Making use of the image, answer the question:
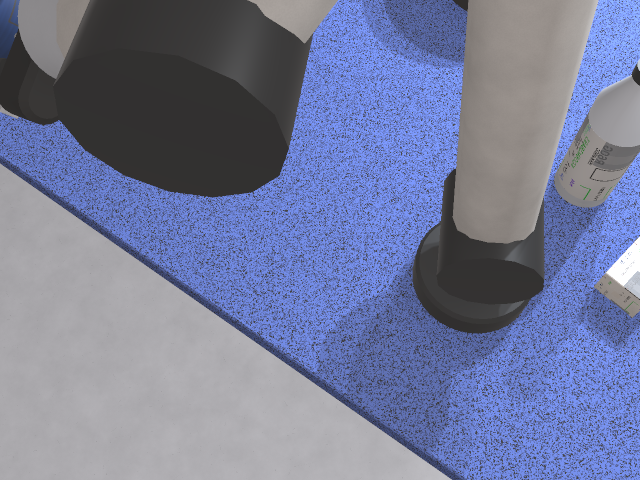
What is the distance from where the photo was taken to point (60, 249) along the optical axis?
1.640 meters

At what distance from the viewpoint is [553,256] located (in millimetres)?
771

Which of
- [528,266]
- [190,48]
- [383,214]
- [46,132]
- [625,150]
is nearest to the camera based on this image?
[190,48]

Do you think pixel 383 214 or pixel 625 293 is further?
pixel 383 214

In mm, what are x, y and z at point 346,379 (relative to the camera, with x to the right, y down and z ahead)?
(27, 142, 704)

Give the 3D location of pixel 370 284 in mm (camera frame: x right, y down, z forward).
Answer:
(55, 49, 754)

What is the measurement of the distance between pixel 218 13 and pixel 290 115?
0.162ft

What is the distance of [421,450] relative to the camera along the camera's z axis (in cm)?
67.3

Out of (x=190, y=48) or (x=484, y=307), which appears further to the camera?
(x=484, y=307)

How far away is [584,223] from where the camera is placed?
79.1 cm

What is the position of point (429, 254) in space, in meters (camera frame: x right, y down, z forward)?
(0.116, 0.015, 0.733)

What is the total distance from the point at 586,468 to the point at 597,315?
0.532ft

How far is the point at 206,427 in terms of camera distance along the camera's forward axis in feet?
4.734

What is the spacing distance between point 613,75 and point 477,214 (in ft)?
1.463

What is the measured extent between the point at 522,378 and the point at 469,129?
318mm

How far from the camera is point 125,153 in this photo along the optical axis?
305 millimetres

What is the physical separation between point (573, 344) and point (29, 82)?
577 millimetres

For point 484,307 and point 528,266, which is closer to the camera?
point 528,266

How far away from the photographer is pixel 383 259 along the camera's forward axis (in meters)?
0.769

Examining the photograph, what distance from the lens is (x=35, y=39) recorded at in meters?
0.363

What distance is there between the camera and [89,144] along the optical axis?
303mm

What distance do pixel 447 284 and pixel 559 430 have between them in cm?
18.7

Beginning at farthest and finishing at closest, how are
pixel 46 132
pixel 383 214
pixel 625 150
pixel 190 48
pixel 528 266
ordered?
pixel 46 132 > pixel 383 214 > pixel 625 150 > pixel 528 266 > pixel 190 48
